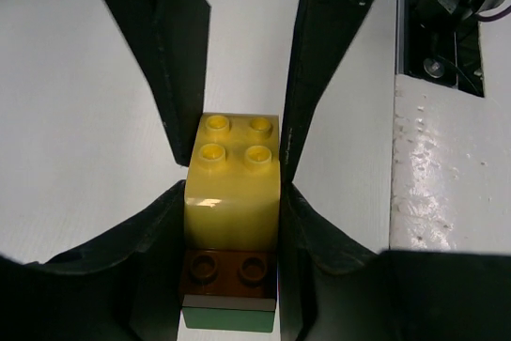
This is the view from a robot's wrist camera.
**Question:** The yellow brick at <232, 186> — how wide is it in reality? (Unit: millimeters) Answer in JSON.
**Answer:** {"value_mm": 30}

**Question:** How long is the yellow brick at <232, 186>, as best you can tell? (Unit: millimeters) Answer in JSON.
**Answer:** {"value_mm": 51}

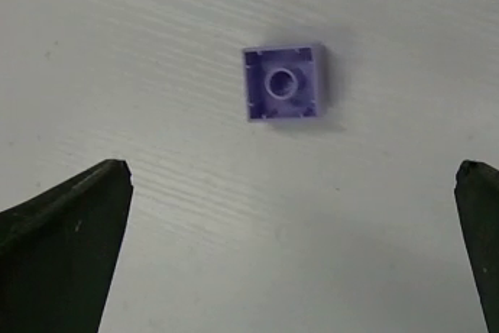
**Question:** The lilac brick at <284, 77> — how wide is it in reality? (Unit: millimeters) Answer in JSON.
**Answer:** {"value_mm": 33}

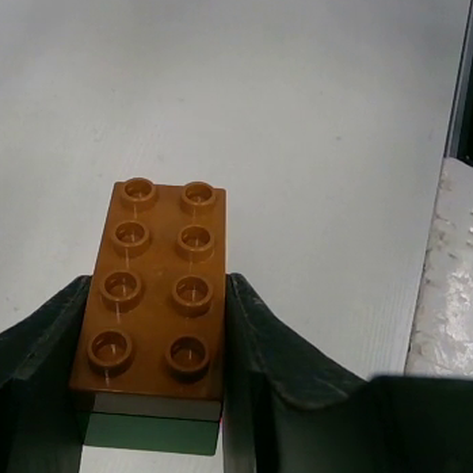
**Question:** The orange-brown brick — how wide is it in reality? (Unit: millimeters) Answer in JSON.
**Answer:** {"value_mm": 30}

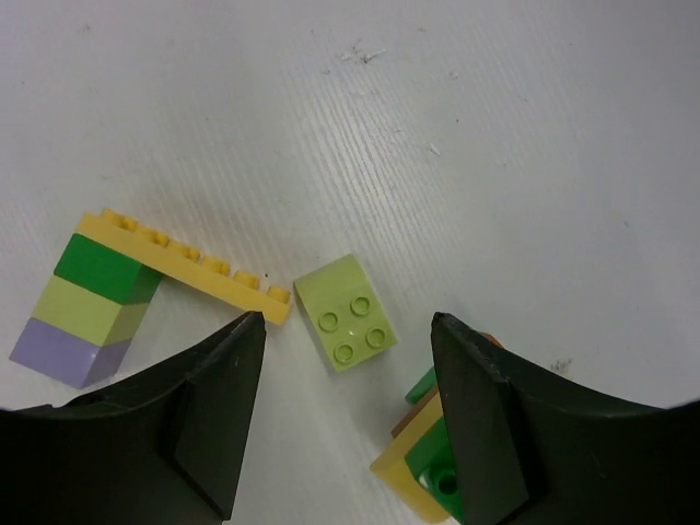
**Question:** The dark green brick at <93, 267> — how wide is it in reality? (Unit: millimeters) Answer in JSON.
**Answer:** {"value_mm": 19}

